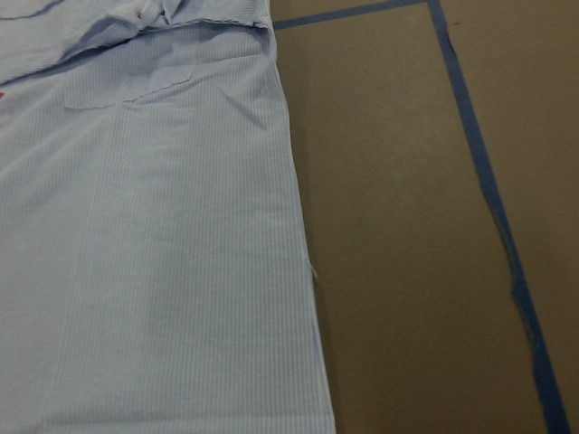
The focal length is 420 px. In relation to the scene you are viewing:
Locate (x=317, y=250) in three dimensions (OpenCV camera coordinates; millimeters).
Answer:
(17, 22, 259)

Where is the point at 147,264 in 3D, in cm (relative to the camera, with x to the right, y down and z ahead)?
(-9.3, 3.2, 27.3)

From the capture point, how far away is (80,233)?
293mm

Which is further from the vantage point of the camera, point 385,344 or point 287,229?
point 287,229

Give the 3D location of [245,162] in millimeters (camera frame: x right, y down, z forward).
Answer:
(-32, -38, 296)

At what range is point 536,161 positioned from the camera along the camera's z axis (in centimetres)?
26.2

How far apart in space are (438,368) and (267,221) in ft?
0.428

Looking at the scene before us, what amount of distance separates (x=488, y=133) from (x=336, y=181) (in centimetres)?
10.5

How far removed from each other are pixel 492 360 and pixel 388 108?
0.178 meters

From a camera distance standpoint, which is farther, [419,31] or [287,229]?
[419,31]

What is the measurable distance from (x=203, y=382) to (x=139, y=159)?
0.173 metres

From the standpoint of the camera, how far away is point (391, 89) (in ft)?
1.011

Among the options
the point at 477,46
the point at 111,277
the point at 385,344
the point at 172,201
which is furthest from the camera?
the point at 477,46

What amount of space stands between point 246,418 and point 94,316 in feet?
0.382

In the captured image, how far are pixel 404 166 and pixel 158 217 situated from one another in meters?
0.170

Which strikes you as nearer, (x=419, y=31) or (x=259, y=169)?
(x=259, y=169)

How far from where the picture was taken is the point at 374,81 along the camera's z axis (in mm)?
314

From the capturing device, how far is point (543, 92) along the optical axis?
28.4 cm

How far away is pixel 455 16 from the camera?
33.1 cm

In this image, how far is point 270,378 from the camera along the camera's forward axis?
227mm

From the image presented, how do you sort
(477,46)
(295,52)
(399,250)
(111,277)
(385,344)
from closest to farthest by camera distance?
(385,344) → (399,250) → (111,277) → (477,46) → (295,52)

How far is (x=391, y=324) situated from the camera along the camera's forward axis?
9.10 inches

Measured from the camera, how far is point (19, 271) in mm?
285
